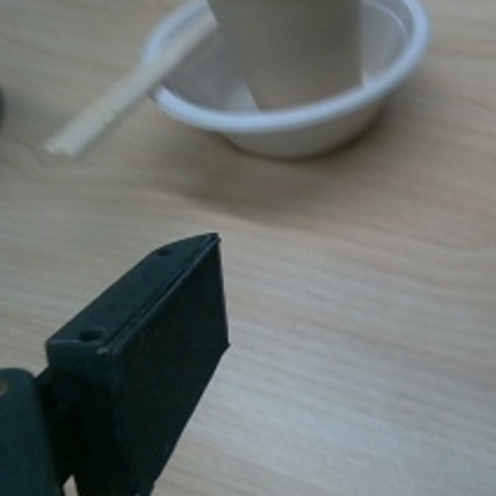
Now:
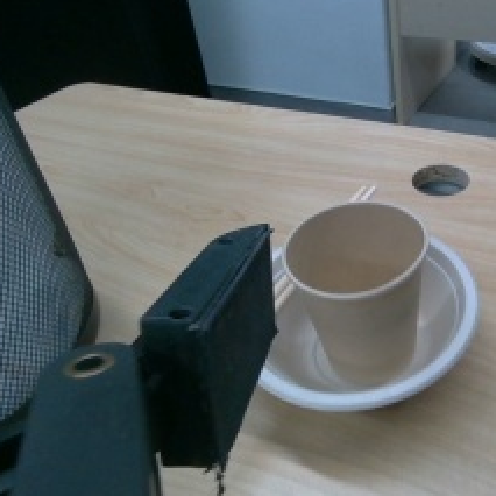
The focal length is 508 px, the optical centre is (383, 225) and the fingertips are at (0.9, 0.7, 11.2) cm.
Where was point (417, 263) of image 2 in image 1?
out of view
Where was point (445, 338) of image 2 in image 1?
[390, 63]
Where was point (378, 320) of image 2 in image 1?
[305, 31]
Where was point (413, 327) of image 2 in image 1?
[355, 73]
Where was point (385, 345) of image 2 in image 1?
[316, 74]
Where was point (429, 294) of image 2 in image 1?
[375, 38]
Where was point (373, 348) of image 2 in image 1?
[304, 77]
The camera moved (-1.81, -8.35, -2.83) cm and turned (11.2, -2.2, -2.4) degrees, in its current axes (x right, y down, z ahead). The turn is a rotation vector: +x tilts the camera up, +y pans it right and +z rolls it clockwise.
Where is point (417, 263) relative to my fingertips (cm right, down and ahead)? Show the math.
Same point in image 1: out of view, so can't triangulate
Estimated depth: about 23.7 cm
Right of the camera = (x - centre x) * depth / focal length = (417 - 383) * 23.7 / 508 = 1.6 cm
Down from the camera = (y - centre y) * depth / focal length = (263 - 225) * 23.7 / 508 = 1.8 cm
From the fingertips = (right, down, depth) - fingertips = (1.6, 1.8, 23.7) - (0.9, 0.7, 11.2) = (0.7, 1.1, 12.5) cm
Would closing now pinch that exact spot? no
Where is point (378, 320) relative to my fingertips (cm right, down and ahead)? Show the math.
Same point in image 1: (305, 31)
Lens distortion: small
Without the rotation = (305, 31) rotated by (-11.2, 2.2, 2.4) degrees = (334, 136)
Disparity in y = 136 - 320 = -184 px
Pixels from centre = 136 - 225 = -89 px
Depth = (focal length * move down - pixels from centre * move ahead) / disparity = (508 * (-8.35) - (-89) * (-2.83)) / (-184) = (-4241.8 - 251.87) / (-184) = -4493.67 / (-184) = 24.4 cm
Right of the camera = (x - centre x) * depth / focal length = (378 - 383) * 24.4 / 508 = -0.2 cm
Down from the camera = (y - centre y) * depth / focal length = (320 - 225) * 24.4 / 508 = 4.6 cm
From the fingertips = (right, down, depth) - fingertips = (-0.2, 4.6, 24.4) - (0.9, 0.7, 11.2) = (-1.1, 3.9, 13.2) cm
Would closing now pinch that exact spot? no
